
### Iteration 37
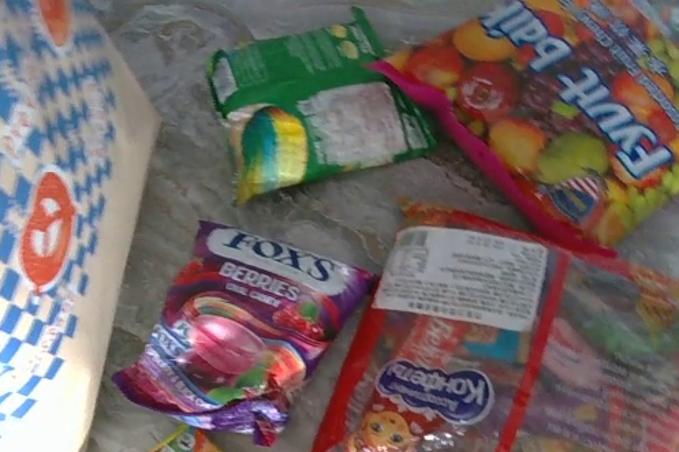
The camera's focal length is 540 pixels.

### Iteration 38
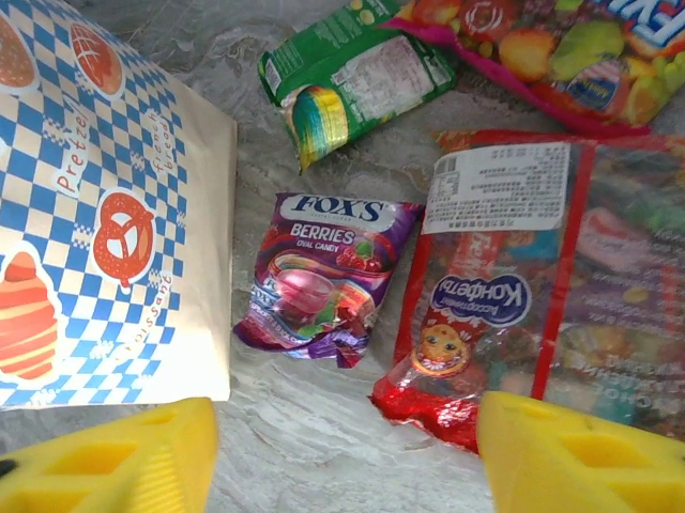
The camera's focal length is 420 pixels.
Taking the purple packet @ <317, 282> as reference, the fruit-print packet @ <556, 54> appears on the right side in the photo.
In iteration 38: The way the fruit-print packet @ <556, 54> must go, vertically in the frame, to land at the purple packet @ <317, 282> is down.
